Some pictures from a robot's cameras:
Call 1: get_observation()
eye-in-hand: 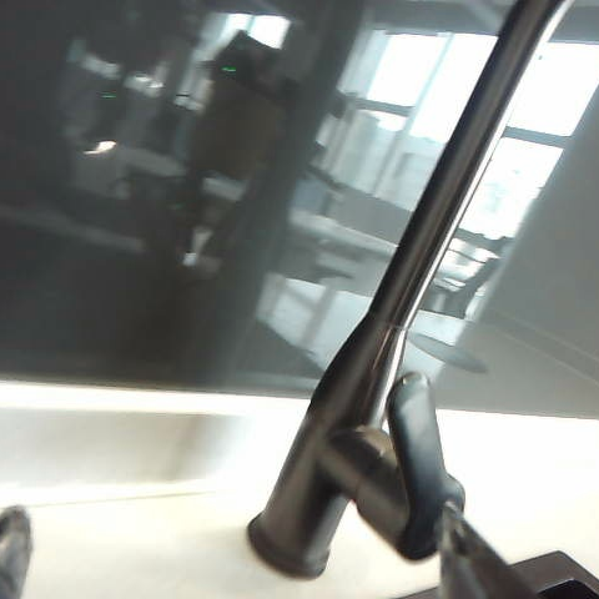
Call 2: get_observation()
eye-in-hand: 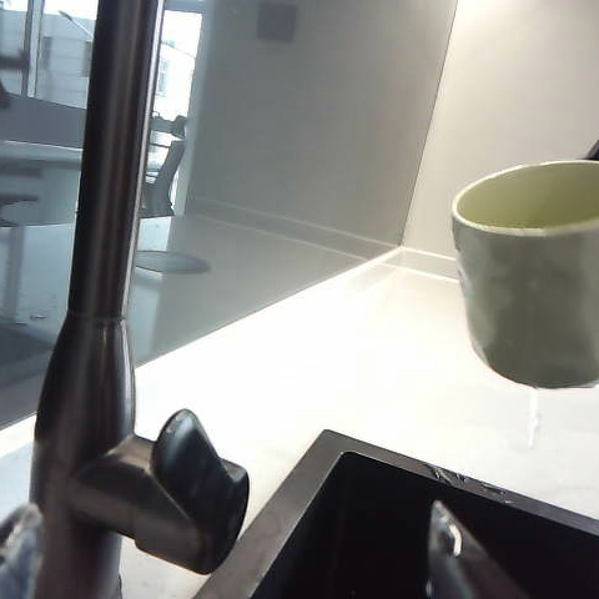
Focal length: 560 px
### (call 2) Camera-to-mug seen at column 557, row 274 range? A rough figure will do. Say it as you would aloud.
twenty-six centimetres

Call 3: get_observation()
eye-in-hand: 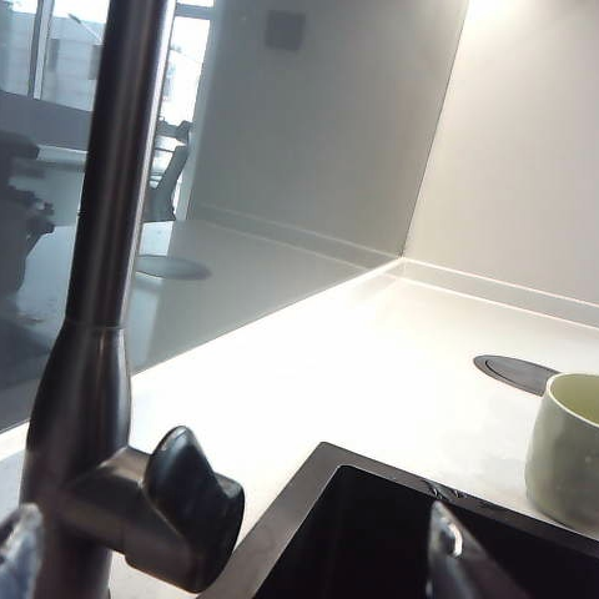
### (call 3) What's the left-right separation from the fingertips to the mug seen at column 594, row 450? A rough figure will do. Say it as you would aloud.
twenty-three centimetres to the right

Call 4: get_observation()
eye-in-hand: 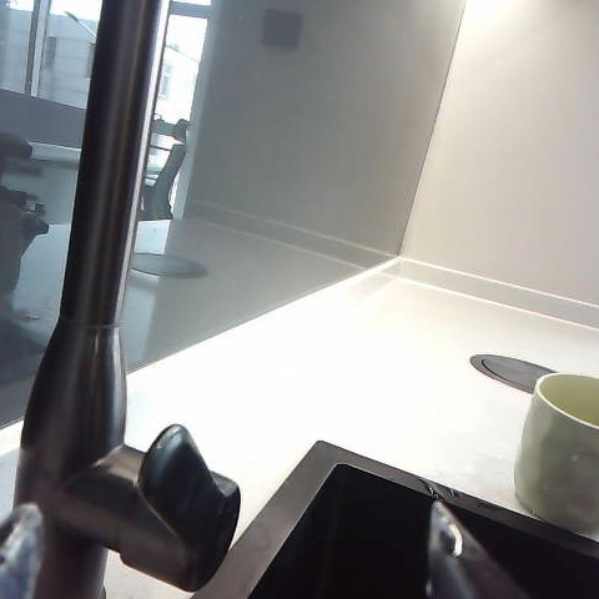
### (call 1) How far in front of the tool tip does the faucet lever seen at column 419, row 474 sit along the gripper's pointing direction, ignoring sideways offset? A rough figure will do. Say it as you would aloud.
eleven centimetres

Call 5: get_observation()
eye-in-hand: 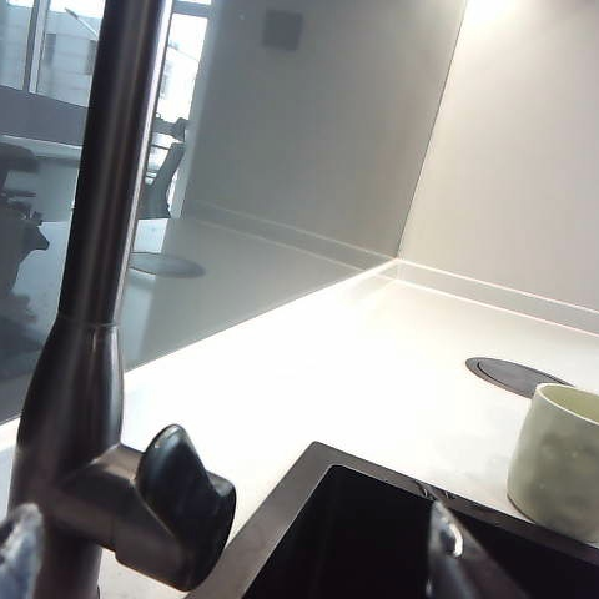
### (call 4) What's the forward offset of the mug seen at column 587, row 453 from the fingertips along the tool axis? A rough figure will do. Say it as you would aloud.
twenty-four centimetres

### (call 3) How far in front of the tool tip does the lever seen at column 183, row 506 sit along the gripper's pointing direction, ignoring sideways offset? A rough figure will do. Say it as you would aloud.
six centimetres

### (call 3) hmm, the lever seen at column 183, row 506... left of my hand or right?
left

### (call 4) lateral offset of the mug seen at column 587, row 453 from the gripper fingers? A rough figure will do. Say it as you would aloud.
twenty-two centimetres to the right

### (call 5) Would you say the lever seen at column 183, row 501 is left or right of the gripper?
left

